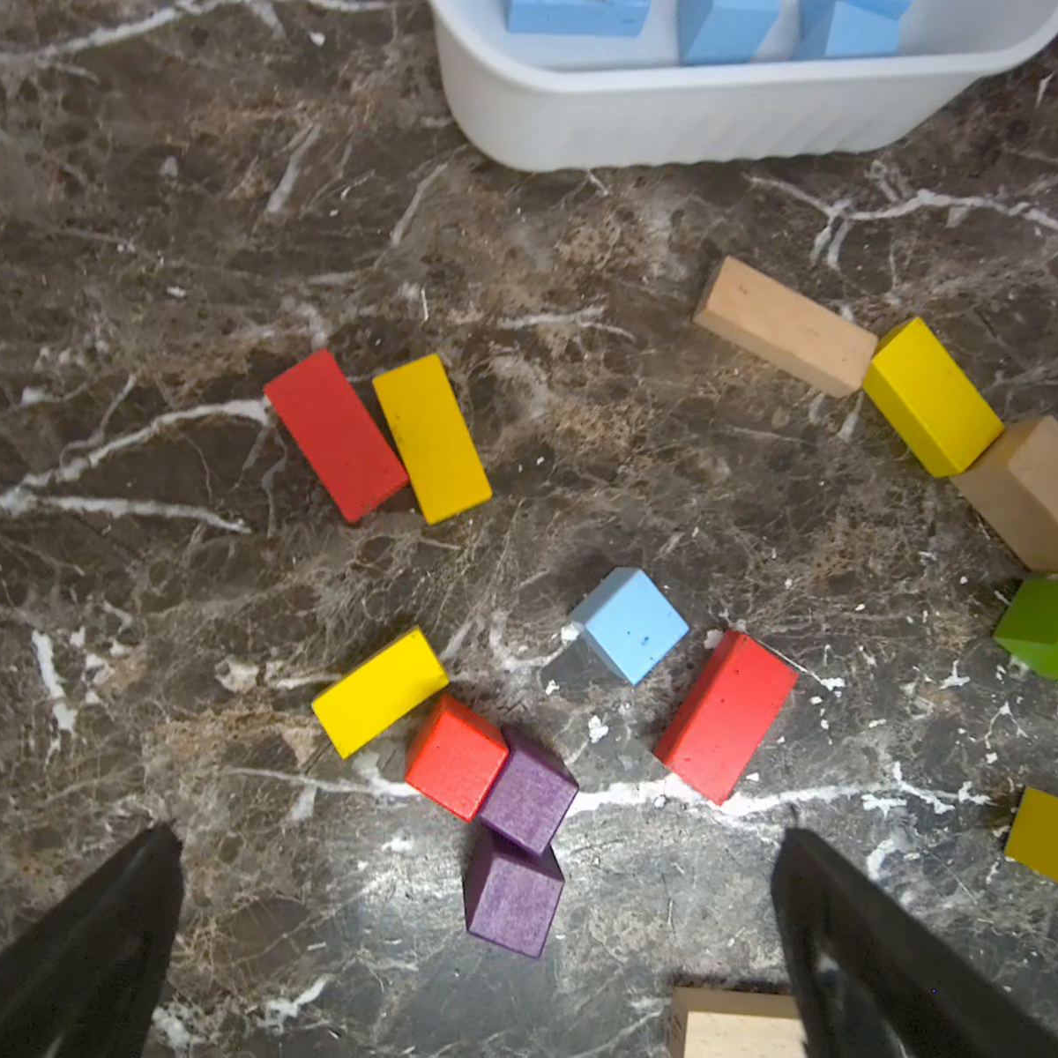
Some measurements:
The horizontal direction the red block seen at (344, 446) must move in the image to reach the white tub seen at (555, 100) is right.
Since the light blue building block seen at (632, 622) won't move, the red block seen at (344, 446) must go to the right in the image to meet it.
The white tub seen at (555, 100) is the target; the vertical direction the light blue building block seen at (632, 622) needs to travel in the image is up.
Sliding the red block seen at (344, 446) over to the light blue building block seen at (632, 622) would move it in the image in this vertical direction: down.
